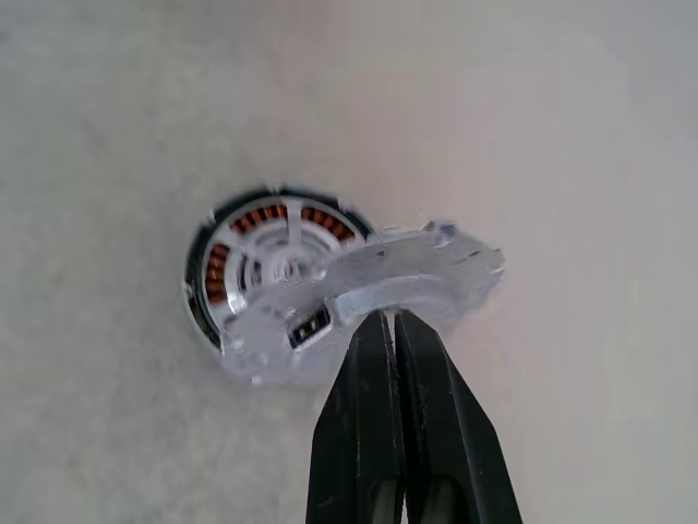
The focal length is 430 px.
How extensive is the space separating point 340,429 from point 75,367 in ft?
0.511

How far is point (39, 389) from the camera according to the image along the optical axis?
0.169 m

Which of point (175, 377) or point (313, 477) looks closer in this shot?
point (313, 477)

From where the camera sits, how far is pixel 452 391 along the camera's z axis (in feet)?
0.232

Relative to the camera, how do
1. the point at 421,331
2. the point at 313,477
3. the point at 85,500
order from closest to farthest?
1. the point at 313,477
2. the point at 421,331
3. the point at 85,500

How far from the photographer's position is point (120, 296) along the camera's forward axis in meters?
0.191

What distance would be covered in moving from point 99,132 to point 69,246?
0.068m

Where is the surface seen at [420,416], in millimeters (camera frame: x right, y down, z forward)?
(12, 24, 67)

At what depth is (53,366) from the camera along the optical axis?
0.568ft

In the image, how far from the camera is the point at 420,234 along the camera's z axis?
0.373 ft

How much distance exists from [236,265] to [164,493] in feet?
0.313

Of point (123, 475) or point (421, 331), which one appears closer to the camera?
point (421, 331)

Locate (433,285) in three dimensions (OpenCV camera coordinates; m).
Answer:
(0.026, 0.007, 0.123)

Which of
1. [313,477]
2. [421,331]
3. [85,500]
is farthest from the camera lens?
[85,500]

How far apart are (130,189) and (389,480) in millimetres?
204

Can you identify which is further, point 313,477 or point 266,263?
point 266,263

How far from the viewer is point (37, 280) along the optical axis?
18.4cm

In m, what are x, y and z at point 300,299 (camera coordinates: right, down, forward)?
(-0.012, 0.011, 0.123)

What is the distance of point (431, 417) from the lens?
0.217 feet

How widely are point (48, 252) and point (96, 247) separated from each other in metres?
0.019

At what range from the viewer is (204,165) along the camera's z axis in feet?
0.768

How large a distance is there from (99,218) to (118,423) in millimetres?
94

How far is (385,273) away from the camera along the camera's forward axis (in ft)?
0.388
